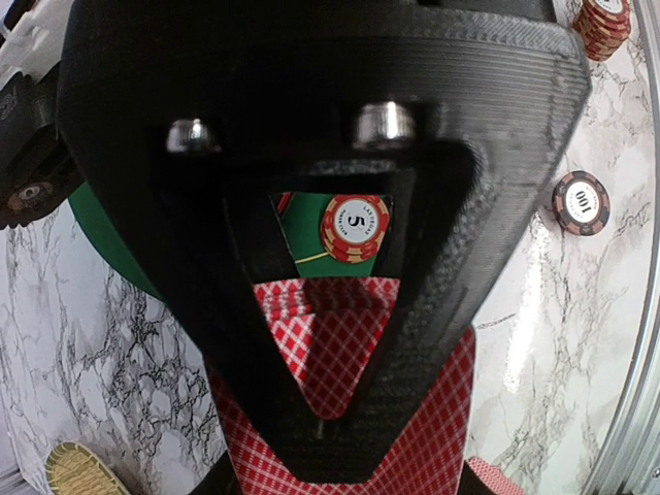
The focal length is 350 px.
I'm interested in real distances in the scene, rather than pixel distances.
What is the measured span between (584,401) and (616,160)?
0.17m

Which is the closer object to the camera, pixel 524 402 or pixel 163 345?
pixel 524 402

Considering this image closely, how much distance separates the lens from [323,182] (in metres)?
0.08

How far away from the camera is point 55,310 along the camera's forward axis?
280mm

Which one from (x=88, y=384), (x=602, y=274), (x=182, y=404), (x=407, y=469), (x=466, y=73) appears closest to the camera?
(x=466, y=73)

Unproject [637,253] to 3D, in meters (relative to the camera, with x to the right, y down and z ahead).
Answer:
(0.215, -0.001, 0.184)

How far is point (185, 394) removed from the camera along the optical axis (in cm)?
24.9

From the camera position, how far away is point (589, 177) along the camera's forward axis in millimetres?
176

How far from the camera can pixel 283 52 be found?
0.03m

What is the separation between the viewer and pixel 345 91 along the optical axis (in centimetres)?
3.1

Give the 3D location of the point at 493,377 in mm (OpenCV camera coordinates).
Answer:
(105, 82, 206)

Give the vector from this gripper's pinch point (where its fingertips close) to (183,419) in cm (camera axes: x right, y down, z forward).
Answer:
(-13.0, 8.5, 15.8)

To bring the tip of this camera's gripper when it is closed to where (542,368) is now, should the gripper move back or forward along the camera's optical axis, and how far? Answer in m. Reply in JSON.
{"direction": "forward", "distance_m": 0.107}

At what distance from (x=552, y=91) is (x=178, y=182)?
43mm

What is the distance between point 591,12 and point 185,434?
1.475ft

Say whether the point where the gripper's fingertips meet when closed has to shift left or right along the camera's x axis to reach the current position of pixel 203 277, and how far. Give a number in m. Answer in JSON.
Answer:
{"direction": "left", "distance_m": 0.018}

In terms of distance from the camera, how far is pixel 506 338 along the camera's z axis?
0.671ft

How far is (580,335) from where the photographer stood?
19.4 cm

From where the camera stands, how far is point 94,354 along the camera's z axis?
26.9cm

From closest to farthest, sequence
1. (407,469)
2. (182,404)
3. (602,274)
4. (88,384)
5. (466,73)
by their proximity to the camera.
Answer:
(466,73) < (407,469) < (602,274) < (182,404) < (88,384)

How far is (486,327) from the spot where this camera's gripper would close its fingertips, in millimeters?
149

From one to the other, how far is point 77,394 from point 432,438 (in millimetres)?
379

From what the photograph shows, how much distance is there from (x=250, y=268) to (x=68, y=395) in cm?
36.9

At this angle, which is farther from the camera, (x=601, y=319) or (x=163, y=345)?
(x=163, y=345)

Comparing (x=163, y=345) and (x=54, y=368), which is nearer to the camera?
(x=163, y=345)

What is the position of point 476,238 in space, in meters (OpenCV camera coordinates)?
(0.016, -0.002, 0.037)

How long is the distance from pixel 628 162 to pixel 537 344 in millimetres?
149
